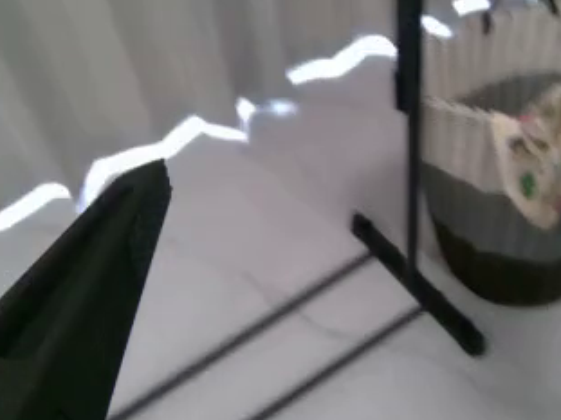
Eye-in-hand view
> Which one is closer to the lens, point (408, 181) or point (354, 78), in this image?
point (408, 181)
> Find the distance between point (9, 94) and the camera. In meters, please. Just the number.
1.26
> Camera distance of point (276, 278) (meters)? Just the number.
1.23
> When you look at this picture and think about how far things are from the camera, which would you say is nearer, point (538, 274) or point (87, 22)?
point (538, 274)
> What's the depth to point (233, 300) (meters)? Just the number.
1.21
